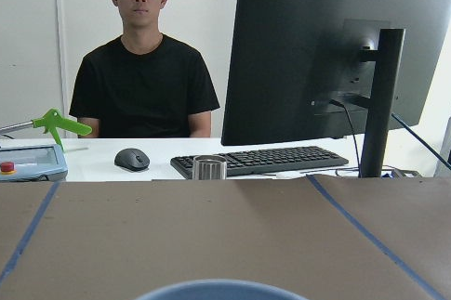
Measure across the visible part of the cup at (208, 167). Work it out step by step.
Actual span ≈ 5.6 cm
Edges: (192, 167), (226, 167)
Span in the image = 226 − 192 = 34 px
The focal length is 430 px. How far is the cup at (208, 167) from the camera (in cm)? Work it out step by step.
Distance = focal length × actual span / span in the image = 430 × 5.6 / 34 = 70.8 cm
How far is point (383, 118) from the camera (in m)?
0.77
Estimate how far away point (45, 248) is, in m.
0.46
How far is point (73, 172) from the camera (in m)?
1.02
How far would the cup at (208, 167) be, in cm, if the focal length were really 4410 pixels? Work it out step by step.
Distance = focal length × actual span / span in the image = 4410 × 5.6 / 34 = 726.4 cm
